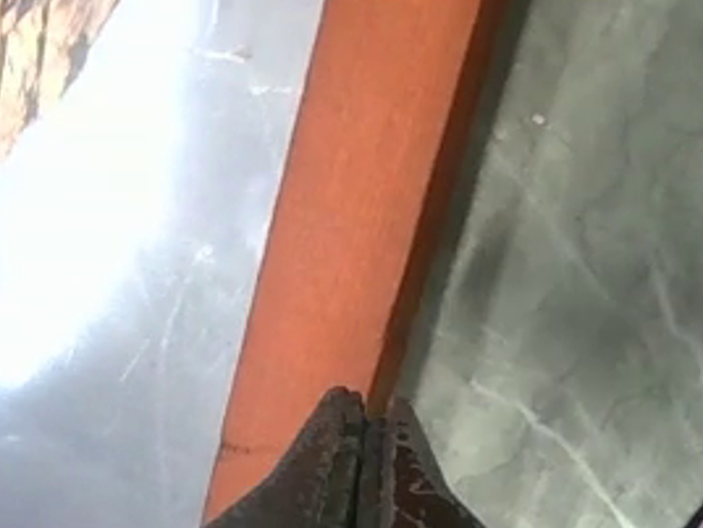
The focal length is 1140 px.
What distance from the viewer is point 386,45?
0.509 feet

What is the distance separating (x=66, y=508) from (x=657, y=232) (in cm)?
11.0

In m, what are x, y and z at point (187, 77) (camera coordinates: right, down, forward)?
(-0.024, -0.028, 0.171)

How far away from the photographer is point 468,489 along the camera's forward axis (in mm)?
184

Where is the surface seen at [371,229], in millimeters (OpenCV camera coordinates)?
(3, -5, 163)

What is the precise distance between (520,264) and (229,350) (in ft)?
0.156

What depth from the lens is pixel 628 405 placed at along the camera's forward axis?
0.567 feet

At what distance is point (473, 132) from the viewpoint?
0.169 m

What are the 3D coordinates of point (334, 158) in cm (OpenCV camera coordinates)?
(-0.2, -1.5, 16.2)

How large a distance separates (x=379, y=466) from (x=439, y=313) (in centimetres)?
6.7

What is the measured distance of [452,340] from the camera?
179mm

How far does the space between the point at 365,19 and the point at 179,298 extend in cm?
5.4

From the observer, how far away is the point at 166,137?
0.571ft

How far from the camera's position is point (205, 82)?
17.0 centimetres

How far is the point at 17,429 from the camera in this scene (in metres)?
0.196

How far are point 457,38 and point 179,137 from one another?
0.154ft

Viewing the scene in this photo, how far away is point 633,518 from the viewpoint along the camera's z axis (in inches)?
6.97
